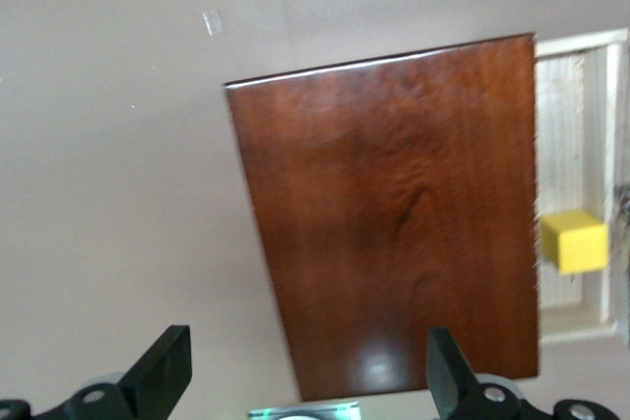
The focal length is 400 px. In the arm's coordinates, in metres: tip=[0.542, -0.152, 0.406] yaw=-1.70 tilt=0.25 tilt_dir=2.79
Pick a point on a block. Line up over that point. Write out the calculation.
Block: at (573, 235)
Spot straight below the gripper: (336, 179)
Error right in the image ≈ 0.241 m
Error up in the image ≈ -0.077 m
Image right, in the arm's axes = (cos(yaw), sin(yaw)) = (cos(-1.70), sin(-1.70)) = (-0.129, -0.992)
Image up, in the arm's axes = (-sin(yaw), cos(yaw)) = (0.992, -0.129)
Move = error right × image right + error up × image up = 0.241 × (-0.129, -0.992) + (-0.077) × (0.992, -0.129) = (-0.107, -0.229) m
Target = tip + move = (0.542, -0.152) + (-0.107, -0.229) = (0.435, -0.381) m
Length of the move = √((-0.107)² + (-0.229)²) = 0.253 m
Lined up already (within 0.02 m)? 0.253 ≥ 0.02, so no
